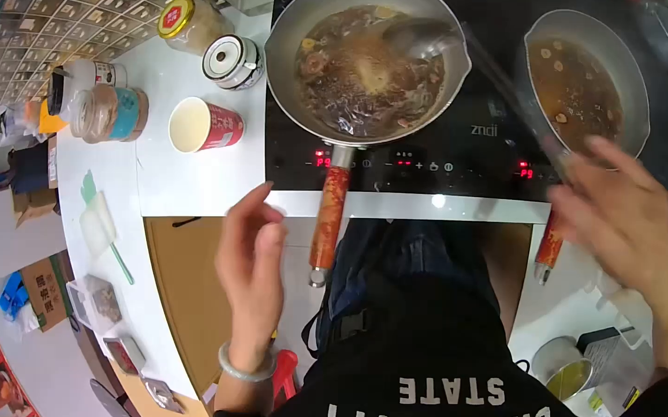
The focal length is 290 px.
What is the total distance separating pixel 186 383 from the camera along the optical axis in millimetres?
670

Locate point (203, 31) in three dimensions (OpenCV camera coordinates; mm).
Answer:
(-231, -309, 386)

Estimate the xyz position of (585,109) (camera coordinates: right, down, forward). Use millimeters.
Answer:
(358, -158, 276)

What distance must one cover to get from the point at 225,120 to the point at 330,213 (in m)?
0.256

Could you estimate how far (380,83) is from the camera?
0.340 m

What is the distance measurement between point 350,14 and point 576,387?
842 millimetres

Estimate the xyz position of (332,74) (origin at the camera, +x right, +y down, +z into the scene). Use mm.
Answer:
(-5, -177, 349)

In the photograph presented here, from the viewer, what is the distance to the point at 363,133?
354 millimetres

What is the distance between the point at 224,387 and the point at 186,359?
1.846ft

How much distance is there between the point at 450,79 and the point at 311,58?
0.606 feet

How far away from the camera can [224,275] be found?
230 millimetres

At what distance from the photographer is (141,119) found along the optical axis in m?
0.525

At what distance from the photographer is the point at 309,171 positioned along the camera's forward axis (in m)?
0.400

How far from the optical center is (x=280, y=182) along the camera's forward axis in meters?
0.413

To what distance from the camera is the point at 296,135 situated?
39.0 centimetres

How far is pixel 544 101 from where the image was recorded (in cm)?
29.8
